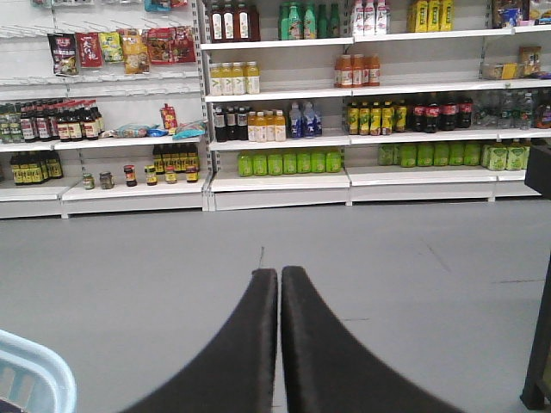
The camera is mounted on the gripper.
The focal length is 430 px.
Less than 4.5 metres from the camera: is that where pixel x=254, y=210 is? yes
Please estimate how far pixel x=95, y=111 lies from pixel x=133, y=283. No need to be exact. 1.4 metres
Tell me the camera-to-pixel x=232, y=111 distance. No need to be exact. 2.8 metres
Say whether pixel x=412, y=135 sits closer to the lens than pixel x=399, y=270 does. no
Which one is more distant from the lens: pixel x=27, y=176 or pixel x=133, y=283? pixel x=27, y=176
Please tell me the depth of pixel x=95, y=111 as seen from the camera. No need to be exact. 2.8 metres
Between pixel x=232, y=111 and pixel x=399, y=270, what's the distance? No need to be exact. 1.5 metres
